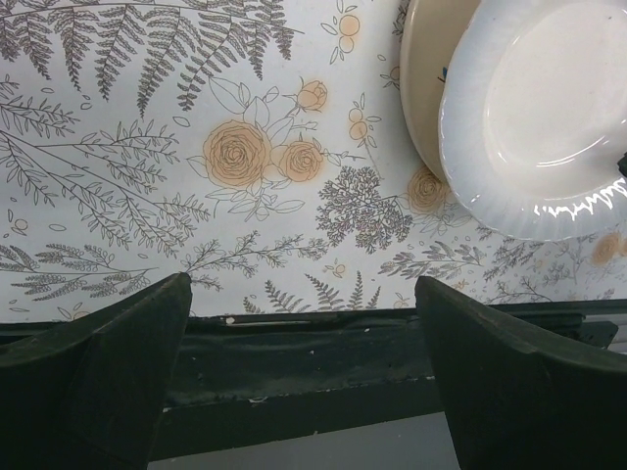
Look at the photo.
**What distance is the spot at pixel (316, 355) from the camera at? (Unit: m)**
0.322m.

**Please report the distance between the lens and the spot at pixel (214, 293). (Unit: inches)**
10.3in.

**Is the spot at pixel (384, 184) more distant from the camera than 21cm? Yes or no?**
Yes.

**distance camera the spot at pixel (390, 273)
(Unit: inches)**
12.2in.

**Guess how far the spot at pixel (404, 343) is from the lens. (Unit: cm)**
35.4cm.

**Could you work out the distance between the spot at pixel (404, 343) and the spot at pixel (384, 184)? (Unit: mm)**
161mm.

